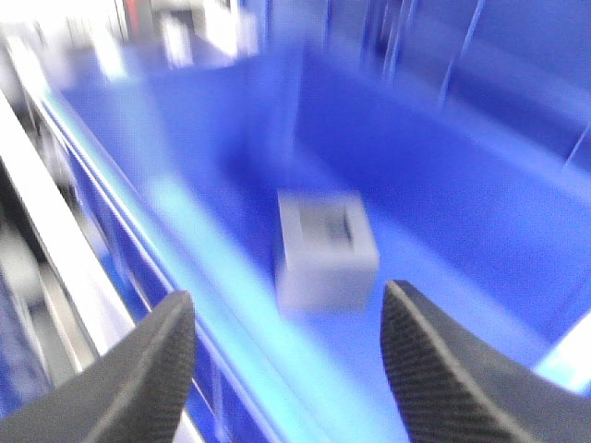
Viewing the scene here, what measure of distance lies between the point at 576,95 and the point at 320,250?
0.361m

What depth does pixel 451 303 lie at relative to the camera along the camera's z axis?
1.652ft

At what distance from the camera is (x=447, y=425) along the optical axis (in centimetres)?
7.9

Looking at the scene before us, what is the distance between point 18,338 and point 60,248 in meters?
0.103

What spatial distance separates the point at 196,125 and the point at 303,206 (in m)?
0.186

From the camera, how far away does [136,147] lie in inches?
21.19

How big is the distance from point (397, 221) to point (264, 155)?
222 millimetres

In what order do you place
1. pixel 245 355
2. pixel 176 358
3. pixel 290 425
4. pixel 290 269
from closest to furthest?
pixel 176 358 < pixel 290 425 < pixel 245 355 < pixel 290 269

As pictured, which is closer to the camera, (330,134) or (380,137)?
(380,137)

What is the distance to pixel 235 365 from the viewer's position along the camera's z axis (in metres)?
0.246

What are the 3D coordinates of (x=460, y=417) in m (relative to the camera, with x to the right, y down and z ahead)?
(0.028, 0.035, 0.073)

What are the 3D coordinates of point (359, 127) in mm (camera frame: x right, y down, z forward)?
(96, -93, 580)

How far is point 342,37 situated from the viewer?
786mm

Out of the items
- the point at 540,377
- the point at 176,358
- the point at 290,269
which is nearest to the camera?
the point at 540,377

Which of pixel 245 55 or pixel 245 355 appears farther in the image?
pixel 245 55

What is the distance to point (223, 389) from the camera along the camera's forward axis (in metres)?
0.270

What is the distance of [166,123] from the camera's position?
0.548m

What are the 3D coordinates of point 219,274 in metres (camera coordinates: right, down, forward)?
(-0.074, 0.084, 0.509)

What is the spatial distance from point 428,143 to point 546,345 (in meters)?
0.235

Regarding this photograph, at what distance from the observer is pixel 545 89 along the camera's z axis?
0.558m

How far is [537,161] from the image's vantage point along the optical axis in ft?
1.408

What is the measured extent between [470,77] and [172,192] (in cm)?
43.6

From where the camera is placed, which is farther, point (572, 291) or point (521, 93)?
point (521, 93)
